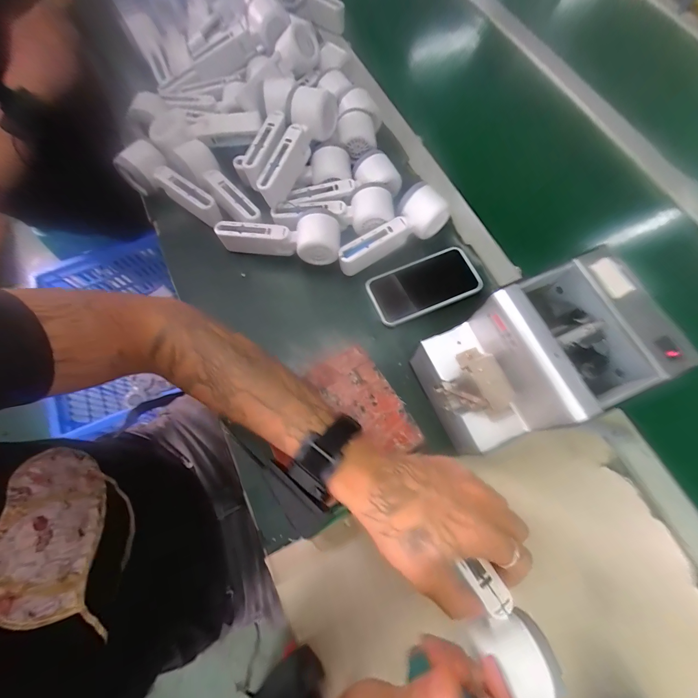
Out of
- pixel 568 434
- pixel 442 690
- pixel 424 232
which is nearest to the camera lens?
pixel 442 690

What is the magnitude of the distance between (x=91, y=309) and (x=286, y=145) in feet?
1.005

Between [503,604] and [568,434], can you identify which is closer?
[503,604]

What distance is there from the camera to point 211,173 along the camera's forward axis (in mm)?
456

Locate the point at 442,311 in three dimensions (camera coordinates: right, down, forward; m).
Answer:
(0.126, -0.050, 0.426)

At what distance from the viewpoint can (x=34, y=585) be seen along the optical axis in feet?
0.710

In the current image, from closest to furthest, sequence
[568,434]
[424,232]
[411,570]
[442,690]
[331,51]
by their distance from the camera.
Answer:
[442,690], [411,570], [568,434], [424,232], [331,51]

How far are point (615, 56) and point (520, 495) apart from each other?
142.4 centimetres

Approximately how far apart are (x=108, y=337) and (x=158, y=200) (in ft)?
1.076

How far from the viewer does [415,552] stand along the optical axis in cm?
22.9

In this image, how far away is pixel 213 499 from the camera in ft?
1.458

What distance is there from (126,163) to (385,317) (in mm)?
406

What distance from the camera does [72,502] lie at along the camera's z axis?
0.244m

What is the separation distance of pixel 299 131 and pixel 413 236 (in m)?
0.203

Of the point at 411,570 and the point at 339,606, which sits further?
the point at 339,606

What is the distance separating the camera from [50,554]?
22.5cm

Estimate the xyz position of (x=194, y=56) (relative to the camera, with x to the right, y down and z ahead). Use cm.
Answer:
(-23.8, -45.0, 48.6)

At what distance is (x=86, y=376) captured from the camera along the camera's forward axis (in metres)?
0.247

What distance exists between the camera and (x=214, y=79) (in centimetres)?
50.1

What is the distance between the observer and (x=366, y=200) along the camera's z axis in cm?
43.5

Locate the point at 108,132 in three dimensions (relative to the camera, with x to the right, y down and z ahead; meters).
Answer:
(-0.391, -0.352, 0.514)

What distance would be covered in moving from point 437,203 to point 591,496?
402mm
